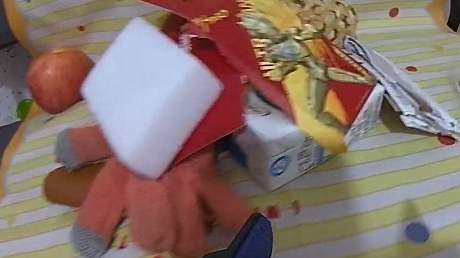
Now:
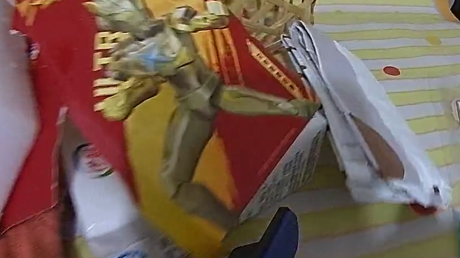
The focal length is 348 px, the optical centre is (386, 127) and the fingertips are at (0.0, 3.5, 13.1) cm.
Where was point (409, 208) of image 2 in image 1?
[438, 138]
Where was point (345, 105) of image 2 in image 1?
[392, 79]
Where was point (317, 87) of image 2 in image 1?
[373, 72]
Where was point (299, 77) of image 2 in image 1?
[361, 67]
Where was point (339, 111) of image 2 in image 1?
[389, 82]
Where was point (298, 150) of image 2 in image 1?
[371, 102]
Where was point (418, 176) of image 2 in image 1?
[441, 115]
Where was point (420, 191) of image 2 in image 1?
[444, 123]
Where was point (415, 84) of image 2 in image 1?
[429, 75]
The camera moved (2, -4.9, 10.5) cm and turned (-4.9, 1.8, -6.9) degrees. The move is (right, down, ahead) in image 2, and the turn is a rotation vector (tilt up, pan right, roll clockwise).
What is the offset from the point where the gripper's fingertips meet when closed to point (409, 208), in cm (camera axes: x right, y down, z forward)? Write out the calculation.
In image 1: (438, 138)
Lens distortion: small
Corrected for the turn = (438, 138) rotated by (4.9, -1.8, 6.9) degrees = (427, 114)
Disparity in y = 114 - 208 = -94 px
Pixels from centre = 114 - 127 = -13 px
Depth = (focal length * move down - pixels from centre * move ahead) / disparity = (348 * (-4.9) - (-13) * 10.5) / (-94) = (-1705.2 - (-136.5)) / (-94) = -1568.7 / (-94) = 16.7 cm
Right of the camera = (x - centre x) * depth / focal length = (409 - 386) * 16.7 / 348 = 1.1 cm
Down from the camera = (y - centre y) * depth / focal length = (208 - 127) * 16.7 / 348 = 3.9 cm
From the fingertips = (right, down, depth) - fingertips = (1.1, 3.9, 16.7) - (0.0, 3.5, 13.1) = (1.1, 0.4, 3.6) cm
Between the fingers? no
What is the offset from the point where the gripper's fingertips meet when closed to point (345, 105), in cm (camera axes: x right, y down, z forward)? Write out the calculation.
In image 1: (392, 79)
Lens distortion: small
Corrected for the turn = (392, 79) rotated by (4.9, -1.8, 6.9) degrees = (389, 49)
Disparity in y = 49 - 105 = -56 px
Pixels from centre = 49 - 127 = -78 px
Depth = (focal length * move down - pixels from centre * move ahead) / disparity = (348 * (-4.9) - (-78) * 10.5) / (-56) = (-1705.2 - (-819)) / (-56) = -886.2 / (-56) = 15.8 cm
Right of the camera = (x - centre x) * depth / focal length = (345 - 386) * 15.8 / 348 = -1.9 cm
Down from the camera = (y - centre y) * depth / focal length = (105 - 127) * 15.8 / 348 = -1.0 cm
From the fingertips = (right, down, depth) - fingertips = (-1.9, -1.0, 15.8) - (0.0, 3.5, 13.1) = (-1.9, -4.5, 2.7) cm
Between the fingers? no
